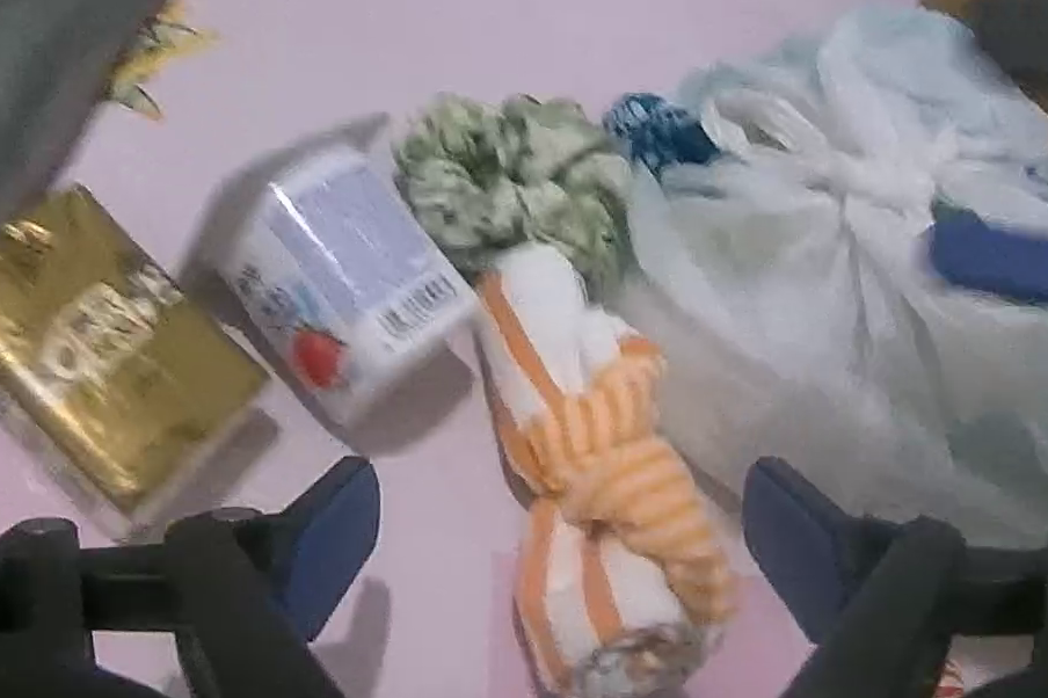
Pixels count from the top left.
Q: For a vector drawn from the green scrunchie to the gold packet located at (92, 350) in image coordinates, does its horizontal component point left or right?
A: Left.
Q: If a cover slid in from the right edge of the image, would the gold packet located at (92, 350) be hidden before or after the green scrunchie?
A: After.
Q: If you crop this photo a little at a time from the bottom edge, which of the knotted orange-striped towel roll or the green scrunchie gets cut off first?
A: The knotted orange-striped towel roll.
